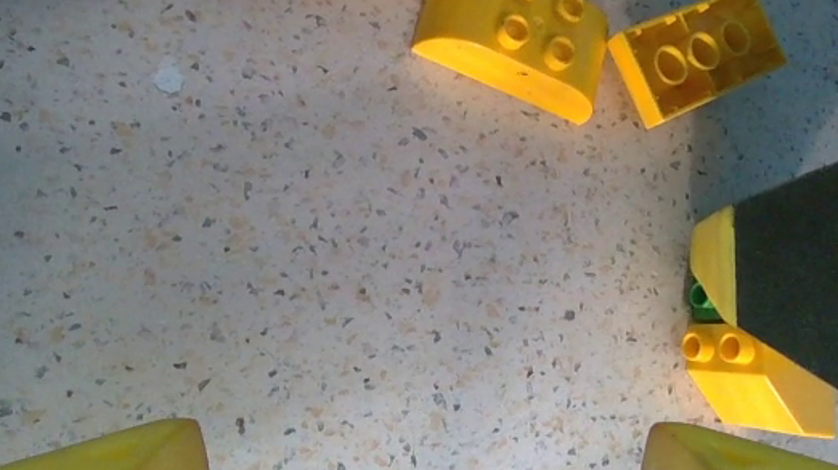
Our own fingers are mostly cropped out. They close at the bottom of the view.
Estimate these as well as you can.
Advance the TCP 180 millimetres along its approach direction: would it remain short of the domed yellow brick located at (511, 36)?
Nope.
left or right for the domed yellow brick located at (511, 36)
Right.
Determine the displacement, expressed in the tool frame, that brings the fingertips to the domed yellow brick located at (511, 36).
Right 25 millimetres / up 39 millimetres / forward 123 millimetres.
